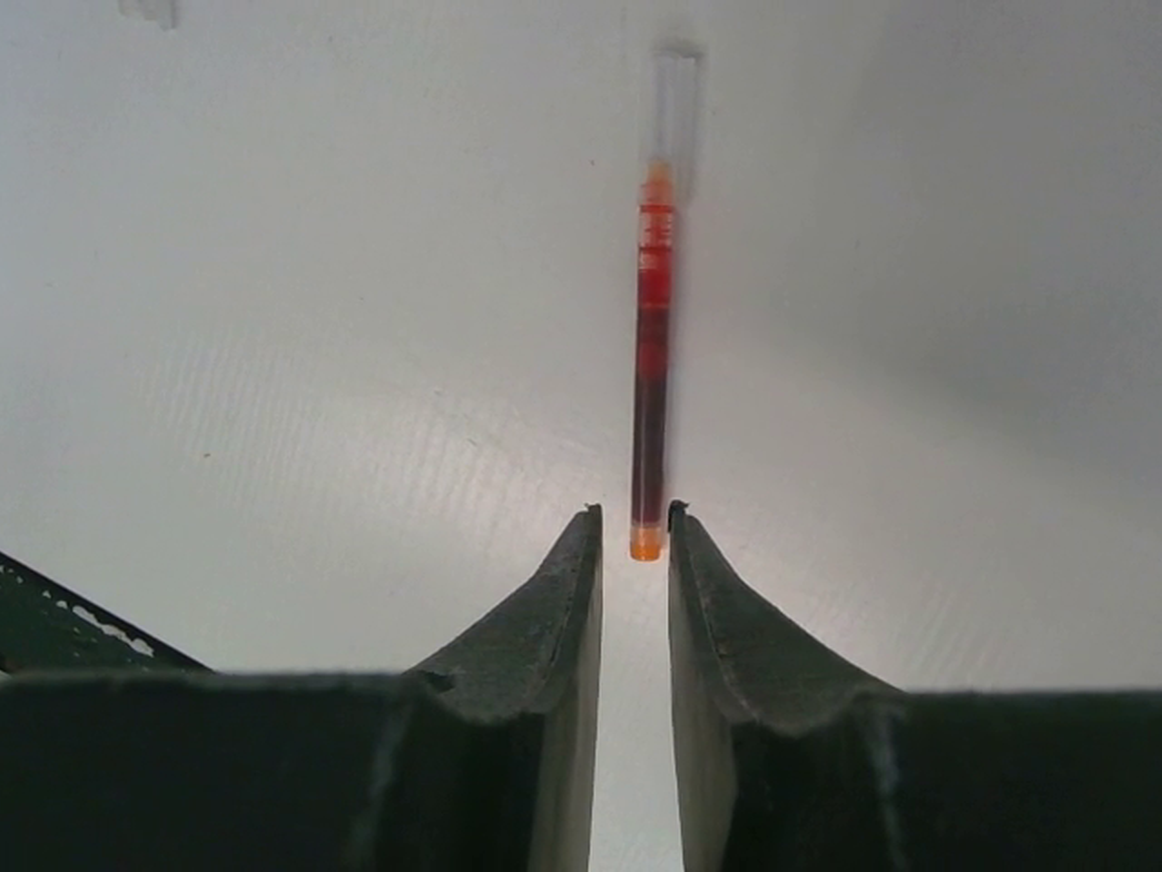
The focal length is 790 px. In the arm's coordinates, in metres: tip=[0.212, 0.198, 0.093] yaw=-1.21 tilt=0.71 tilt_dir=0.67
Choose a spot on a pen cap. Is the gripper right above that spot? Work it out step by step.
Pen cap: at (674, 126)
Where the gripper would land: (714, 429)
Offset right in the picture ≈ -0.012 m
Offset up in the picture ≈ 0.086 m
Picture right, in the arm's axes = (cos(yaw), sin(yaw)) = (cos(-1.21), sin(-1.21)) = (0.353, -0.936)
Picture up, in the arm's axes = (-sin(yaw), cos(yaw)) = (0.936, 0.353)
Move = offset right · picture right + offset up · picture up = -0.012 · (0.353, -0.936) + 0.086 · (0.936, 0.353) = (0.076, 0.042) m
New position = tip + move = (0.212, 0.198) + (0.076, 0.042) = (0.288, 0.240) m
Distance to move = √(0.076² + 0.042²) = 0.087 m
Lined up (within 0.02 m)? 0.087 ≥ 0.02, so no
